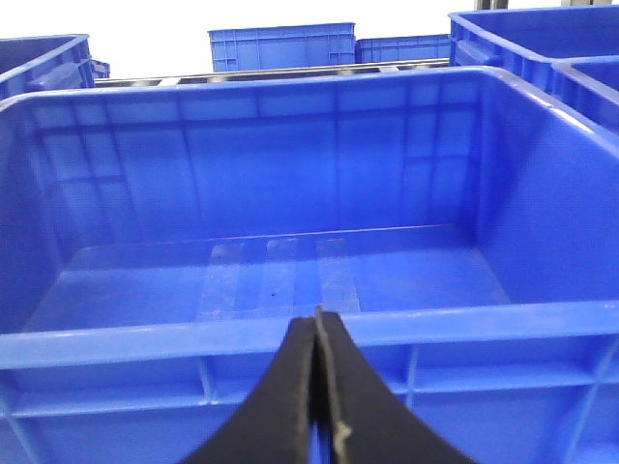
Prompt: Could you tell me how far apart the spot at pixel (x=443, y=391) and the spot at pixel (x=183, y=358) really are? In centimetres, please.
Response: ~9.0 centimetres.

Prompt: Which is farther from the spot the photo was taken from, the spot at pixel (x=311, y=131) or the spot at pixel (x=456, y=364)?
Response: The spot at pixel (x=311, y=131).

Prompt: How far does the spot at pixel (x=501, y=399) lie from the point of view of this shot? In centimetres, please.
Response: ~17.6 centimetres.

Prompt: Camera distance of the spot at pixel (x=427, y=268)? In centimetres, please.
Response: ~43.6 centimetres.

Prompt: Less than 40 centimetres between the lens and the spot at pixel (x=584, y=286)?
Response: Yes.

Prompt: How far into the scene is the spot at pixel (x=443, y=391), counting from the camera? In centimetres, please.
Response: ~16.8 centimetres.

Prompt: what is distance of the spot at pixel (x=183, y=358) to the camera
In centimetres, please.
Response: ~15.8 centimetres.

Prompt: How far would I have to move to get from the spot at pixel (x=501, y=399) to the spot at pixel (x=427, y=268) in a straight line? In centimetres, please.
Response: ~26.5 centimetres.

